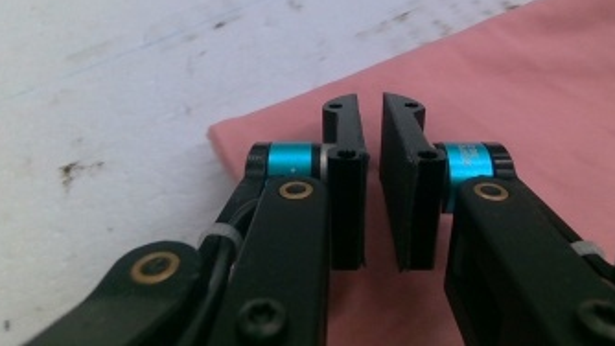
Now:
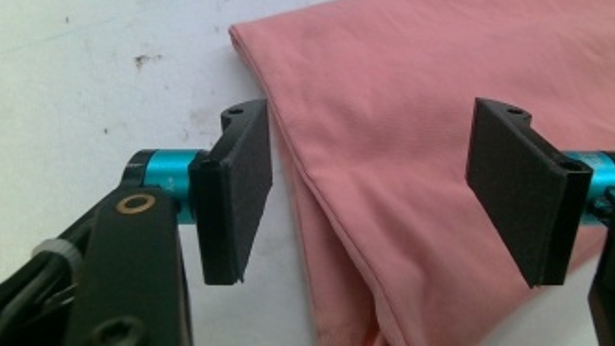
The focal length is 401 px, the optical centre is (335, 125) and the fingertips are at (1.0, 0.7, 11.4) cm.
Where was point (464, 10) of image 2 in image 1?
[567, 86]
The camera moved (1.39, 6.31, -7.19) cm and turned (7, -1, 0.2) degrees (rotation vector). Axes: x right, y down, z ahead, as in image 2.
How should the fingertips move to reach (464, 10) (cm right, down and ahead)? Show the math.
Match in image 1: (567, 86)
Lens distortion: small
With the camera's turn undone = (567, 86) rotated by (-7, 1, -0.2) degrees = (575, 134)
Parallax in y = 134 - 10 = 124 px
Pixels from centre = 134 - 125 = 9 px
Depth = (focal length × move down - pixels from centre × move ahead) / parallax = (401 × 6.31 - 9 × (-7.19)) / 124 = (2530.31 - (-64.71)) / 124 = 2595.02 / 124 = 20.9 cm
Right of the camera = (x - centre x) × depth / focal length = (464 - 335) × 20.9 / 401 = 6.7 cm
Down from the camera = (y - centre y) × depth / focal length = (10 - 125) × 20.9 / 401 = -6.0 cm
Offset = (right, down, depth) - fingertips = (6.7, -6.0, 20.9) - (1.0, 0.7, 11.4) = (5.7, -6.7, 9.5) cm
Between the fingers? no
